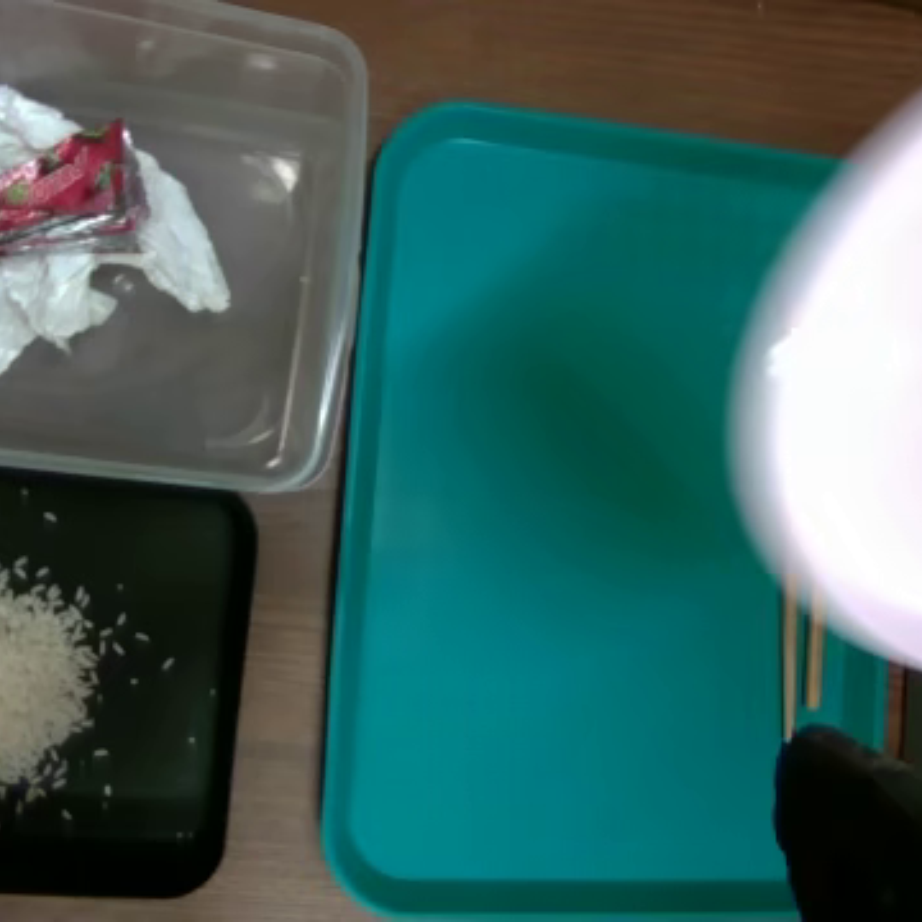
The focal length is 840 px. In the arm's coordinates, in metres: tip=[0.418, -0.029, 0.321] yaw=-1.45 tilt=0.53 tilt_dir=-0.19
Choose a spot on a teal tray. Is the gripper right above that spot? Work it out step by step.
Teal tray: pixel (554, 744)
Where the gripper would land: (267, 560)
Gap right in the image ~ 0.150 m
Gap up in the image ~ -0.097 m
Image right, in the arm's axes = (cos(yaw), sin(yaw)) = (cos(-1.45), sin(-1.45)) = (0.121, -0.993)
Image up, in the arm's axes = (-sin(yaw), cos(yaw)) = (0.993, 0.121)
Move = gap right * image right + gap up * image up = 0.150 * (0.121, -0.993) + (-0.097) * (0.993, 0.121) = (-0.078, -0.161) m
New position = tip + move = (0.418, -0.029) + (-0.078, -0.161) = (0.340, -0.190) m
Distance to move = sqrt((-0.078)**2 + (-0.161)**2) = 0.179 m
Lined up (within 0.02 m)? 0.179 >= 0.02, so no
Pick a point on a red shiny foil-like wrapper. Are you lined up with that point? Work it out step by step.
Red shiny foil-like wrapper: pixel (65, 203)
Where the gripper would land: (267, 560)
Gap right in the image ~ -0.092 m
Gap up in the image ~ 0.158 m
Image right, in the arm's axes = (cos(yaw), sin(yaw)) = (cos(-1.45), sin(-1.45)) = (0.121, -0.993)
Image up, in the arm's axes = (-sin(yaw), cos(yaw)) = (0.993, 0.121)
Move = gap right * image right + gap up * image up = -0.092 * (0.121, -0.993) + 0.158 * (0.993, 0.121) = (0.146, 0.110) m
New position = tip + move = (0.418, -0.029) + (0.146, 0.110) = (0.564, 0.081) m
Distance to move = sqrt(0.146**2 + 0.110**2) = 0.183 m
Lined up (within 0.02 m)? 0.183 >= 0.02, so no
